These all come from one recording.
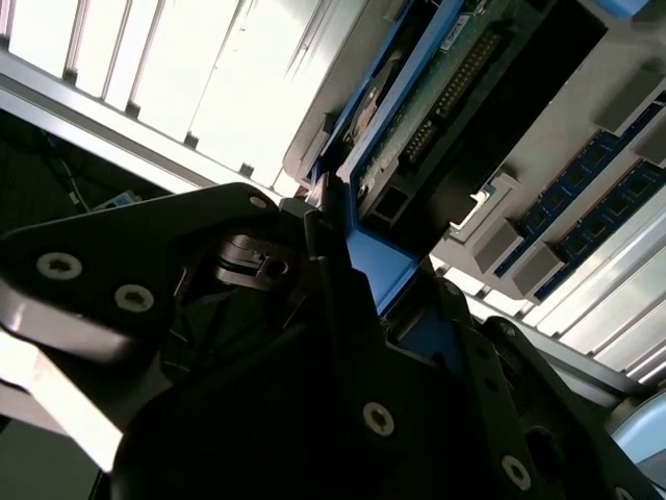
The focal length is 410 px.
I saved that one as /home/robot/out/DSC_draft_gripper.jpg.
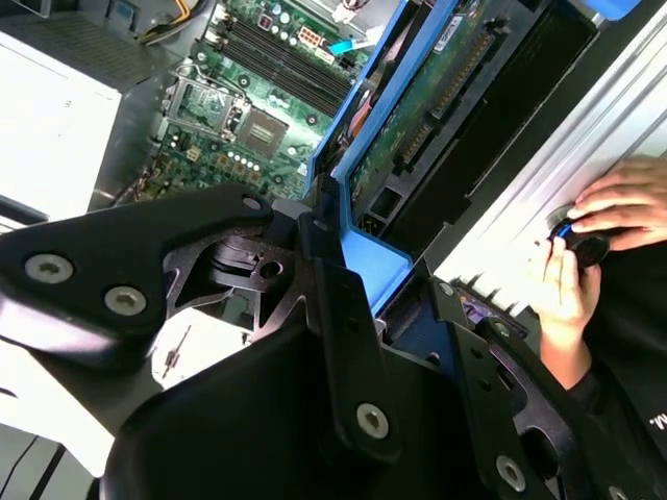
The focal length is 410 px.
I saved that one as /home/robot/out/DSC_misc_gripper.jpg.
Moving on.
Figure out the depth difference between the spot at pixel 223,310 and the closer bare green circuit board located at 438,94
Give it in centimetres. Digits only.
24.5
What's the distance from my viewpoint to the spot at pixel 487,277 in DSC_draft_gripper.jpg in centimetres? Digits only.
27.7
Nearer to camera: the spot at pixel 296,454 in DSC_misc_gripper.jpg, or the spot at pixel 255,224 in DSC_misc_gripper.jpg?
spot at pixel 296,454 in DSC_misc_gripper.jpg
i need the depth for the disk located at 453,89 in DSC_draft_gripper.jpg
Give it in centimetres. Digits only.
10.9
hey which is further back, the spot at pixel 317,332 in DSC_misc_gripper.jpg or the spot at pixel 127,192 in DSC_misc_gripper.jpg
spot at pixel 127,192 in DSC_misc_gripper.jpg
